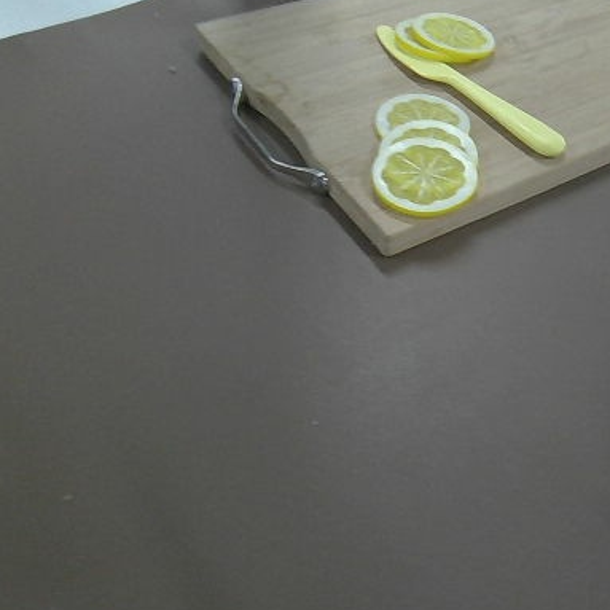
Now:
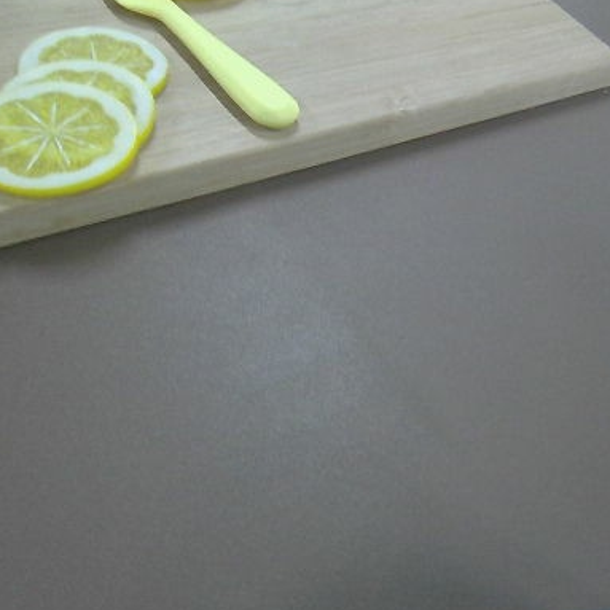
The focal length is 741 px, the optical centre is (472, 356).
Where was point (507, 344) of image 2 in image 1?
out of view
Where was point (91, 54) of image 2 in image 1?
[417, 115]
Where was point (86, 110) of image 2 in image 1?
[439, 156]
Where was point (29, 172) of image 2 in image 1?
[420, 201]
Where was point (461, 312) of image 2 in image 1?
out of view
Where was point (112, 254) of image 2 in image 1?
[468, 251]
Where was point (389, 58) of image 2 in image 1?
[605, 95]
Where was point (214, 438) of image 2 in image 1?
[572, 361]
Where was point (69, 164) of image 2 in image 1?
[443, 194]
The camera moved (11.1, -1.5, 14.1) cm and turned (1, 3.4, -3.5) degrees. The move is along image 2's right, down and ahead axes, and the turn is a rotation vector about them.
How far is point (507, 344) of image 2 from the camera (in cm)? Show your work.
In image 1: out of view, so can't triangulate
Estimated depth ≈ 28.6 cm
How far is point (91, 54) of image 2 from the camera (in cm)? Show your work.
In image 1: (417, 115)
Lens distortion: small
Without the rotation = (417, 115) rotated by (-1, -3.4, 3.5) degrees = (387, 124)
Disparity in x = 387 − 91 = 296 px
Pixels from centre = 387 − 472 = -85 px
Depth = (focal length × move right − pixels from centre × move ahead) ÷ disparity = (741 × 11.1 − (-85) × 14.1) ÷ 296 = (8225.1 − (-1198.5)) ÷ 296 = 9423.6 ÷ 296 = 31.8 cm
